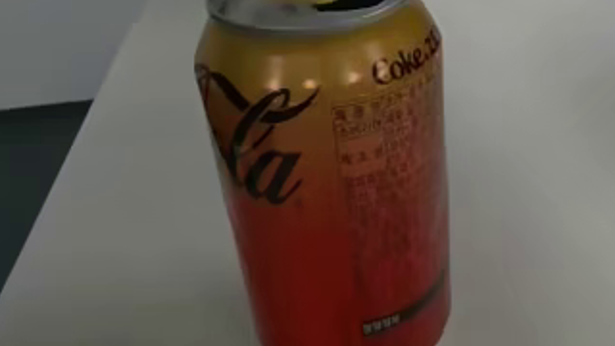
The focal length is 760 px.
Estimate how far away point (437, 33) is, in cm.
19.9
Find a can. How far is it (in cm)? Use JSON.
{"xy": [323, 110], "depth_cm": 17.8}
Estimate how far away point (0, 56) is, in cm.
169.3
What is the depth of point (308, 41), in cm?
17.5
